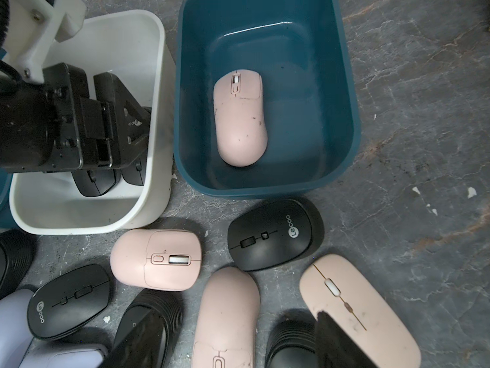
How far off are the gripper fingertips from the pale pink oval mouse at (155, 257), in cm? Roughly is fine. Number only.
Answer: 15
Compute the left/right, up/down and forward/back components of the move to the white bin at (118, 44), in the hand frame. I need it in cm. Roughly is fine.
Answer: 16 left, 13 up, 28 forward
How much more forward travel do the fingers need to be level with the black mouse at (276, 233), in cm? Roughly is fine. Number only.
Answer: 11
Estimate the left/right move needed to align the gripper with the black mouse at (276, 233). I need it in cm. Roughly is fine.
Answer: 3 right
